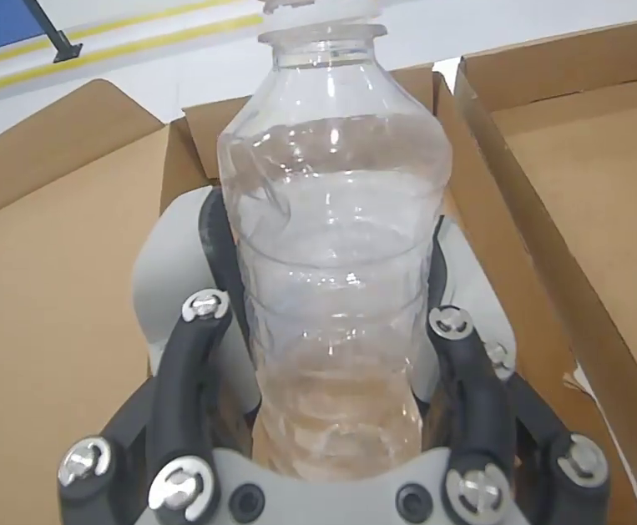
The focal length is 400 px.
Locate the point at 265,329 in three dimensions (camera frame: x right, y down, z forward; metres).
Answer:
(-0.014, 0.018, 0.112)

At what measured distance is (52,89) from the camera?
73.62 inches

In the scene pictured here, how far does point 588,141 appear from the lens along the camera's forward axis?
32.7 centimetres

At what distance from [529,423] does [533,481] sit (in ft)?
0.034

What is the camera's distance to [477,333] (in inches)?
3.63

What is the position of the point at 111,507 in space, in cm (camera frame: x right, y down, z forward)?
(-3.5, 4.1, 7.0)

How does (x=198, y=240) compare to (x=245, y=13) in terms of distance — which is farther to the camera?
(x=245, y=13)

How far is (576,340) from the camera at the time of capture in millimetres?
213

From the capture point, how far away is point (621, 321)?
0.260 metres

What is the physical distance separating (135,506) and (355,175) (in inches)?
3.14

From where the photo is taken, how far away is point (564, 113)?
34.4cm

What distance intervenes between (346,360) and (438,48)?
1.848 metres

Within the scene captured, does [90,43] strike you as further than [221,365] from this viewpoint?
Yes

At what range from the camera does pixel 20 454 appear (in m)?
0.232

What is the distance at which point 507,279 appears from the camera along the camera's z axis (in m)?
0.250

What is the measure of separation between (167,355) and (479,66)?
1.078ft

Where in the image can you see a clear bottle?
(326,130)

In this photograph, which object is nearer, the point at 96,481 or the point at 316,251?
the point at 96,481
